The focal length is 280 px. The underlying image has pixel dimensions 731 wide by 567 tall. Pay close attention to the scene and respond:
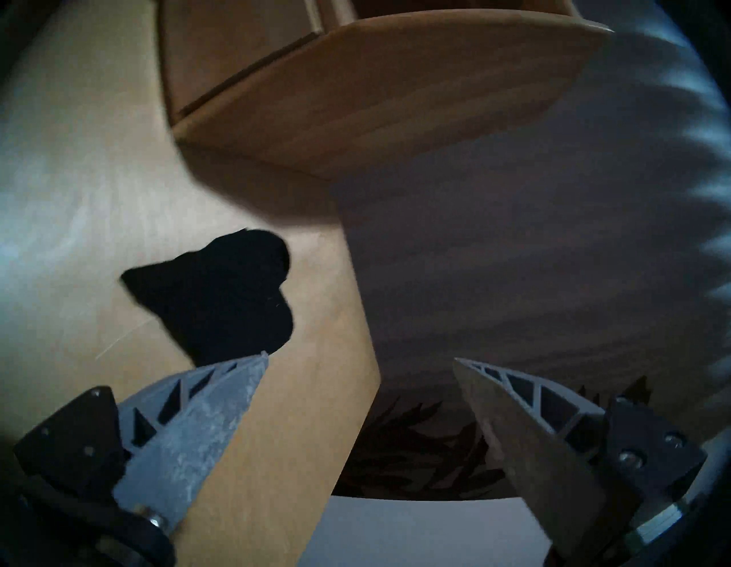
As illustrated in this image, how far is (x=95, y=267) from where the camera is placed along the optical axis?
0.490 feet

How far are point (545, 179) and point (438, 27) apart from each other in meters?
0.934

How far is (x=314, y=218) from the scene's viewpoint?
45.5 cm

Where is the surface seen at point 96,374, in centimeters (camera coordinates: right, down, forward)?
(-15.9, 5.6, 13.8)

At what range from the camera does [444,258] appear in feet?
3.318

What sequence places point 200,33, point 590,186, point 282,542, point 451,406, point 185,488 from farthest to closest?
point 451,406 → point 590,186 → point 282,542 → point 200,33 → point 185,488

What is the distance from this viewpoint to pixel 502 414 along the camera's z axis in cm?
7.7

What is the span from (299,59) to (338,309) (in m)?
0.361

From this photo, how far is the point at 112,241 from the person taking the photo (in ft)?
0.532

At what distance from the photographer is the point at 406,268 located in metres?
1.055

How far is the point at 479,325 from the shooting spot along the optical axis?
1.025 metres

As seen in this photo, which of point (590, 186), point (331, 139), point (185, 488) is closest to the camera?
point (185, 488)

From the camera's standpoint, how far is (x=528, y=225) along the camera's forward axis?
0.916 m

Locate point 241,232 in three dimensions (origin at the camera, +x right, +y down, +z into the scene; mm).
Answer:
(-125, -51, 285)

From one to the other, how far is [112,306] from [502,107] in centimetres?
46.6

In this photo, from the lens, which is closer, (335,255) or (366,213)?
(335,255)

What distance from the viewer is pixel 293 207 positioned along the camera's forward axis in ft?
1.309

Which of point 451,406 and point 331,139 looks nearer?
point 331,139

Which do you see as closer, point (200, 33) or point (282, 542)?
point (200, 33)

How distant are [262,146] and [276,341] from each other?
0.217 meters

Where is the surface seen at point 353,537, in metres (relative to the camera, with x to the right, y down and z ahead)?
(-0.015, 0.485, 0.454)

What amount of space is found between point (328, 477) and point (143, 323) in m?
0.301

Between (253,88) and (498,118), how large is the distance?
1.169 feet
